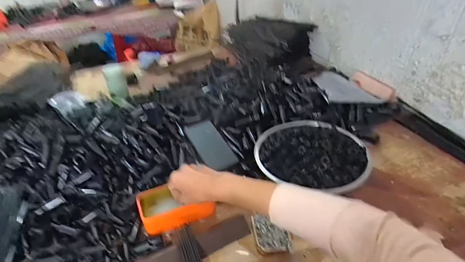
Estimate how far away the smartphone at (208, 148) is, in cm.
70.9
